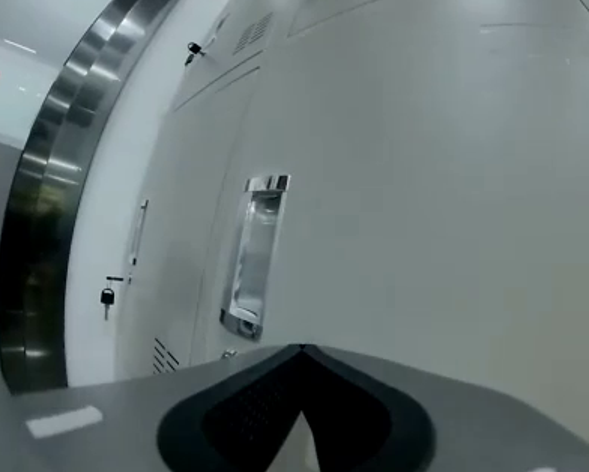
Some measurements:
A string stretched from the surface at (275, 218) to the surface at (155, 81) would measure 51 centimeters.
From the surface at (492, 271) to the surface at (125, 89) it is 60 centimeters.
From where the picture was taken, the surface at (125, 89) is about 36 centimeters away.
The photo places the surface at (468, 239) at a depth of 8 centimeters.
